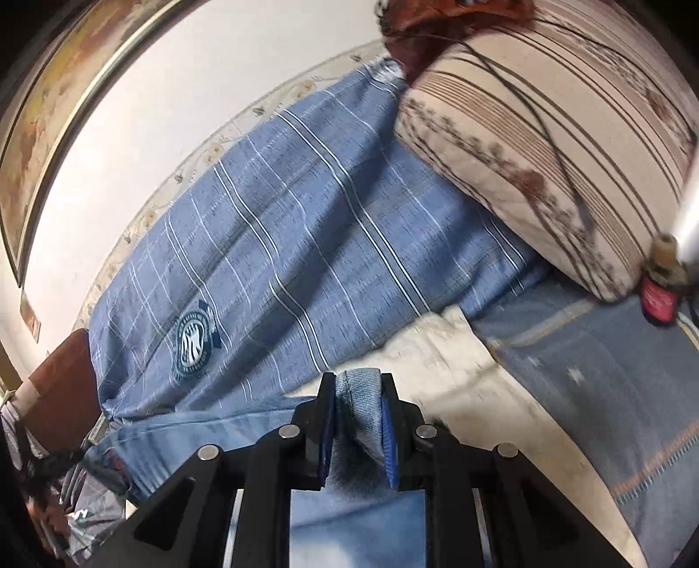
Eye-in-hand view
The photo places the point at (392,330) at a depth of 35.6 cm.
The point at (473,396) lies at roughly 23.1 cm from the camera.
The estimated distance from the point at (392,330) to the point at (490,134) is 26.4 cm.
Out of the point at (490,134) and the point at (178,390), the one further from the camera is the point at (178,390).
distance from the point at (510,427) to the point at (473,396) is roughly 5.2 cm
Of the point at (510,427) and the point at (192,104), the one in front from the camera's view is the point at (510,427).
